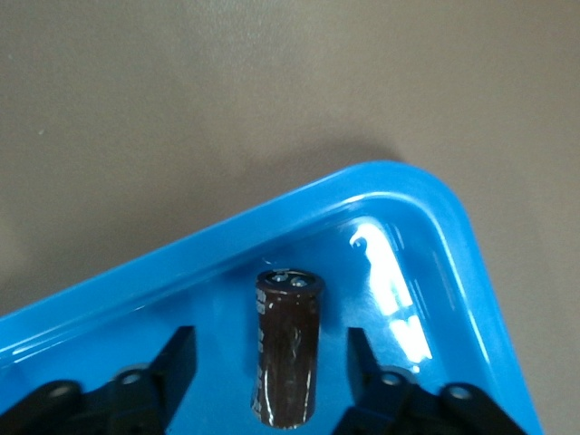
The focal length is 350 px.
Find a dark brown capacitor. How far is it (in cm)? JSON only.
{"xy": [288, 349], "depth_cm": 14.0}
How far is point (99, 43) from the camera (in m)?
0.149
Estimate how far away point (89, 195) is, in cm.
16.0
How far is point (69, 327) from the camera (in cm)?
13.9
